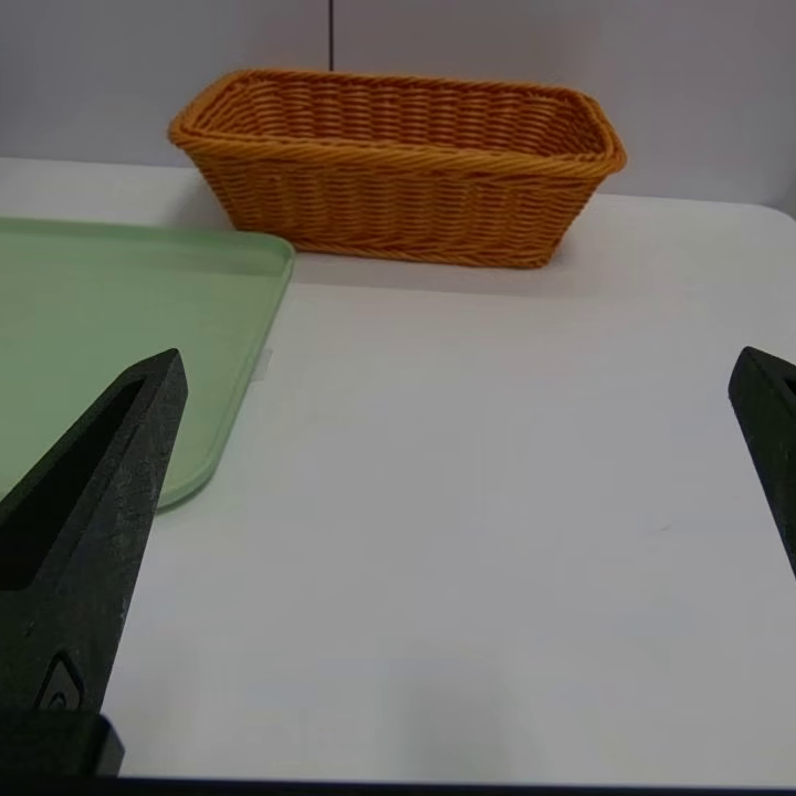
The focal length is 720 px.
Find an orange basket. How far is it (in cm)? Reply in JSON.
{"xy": [398, 166], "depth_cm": 43.1}
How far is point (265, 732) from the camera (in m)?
0.227
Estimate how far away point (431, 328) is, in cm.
43.1
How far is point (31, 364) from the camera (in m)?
0.380
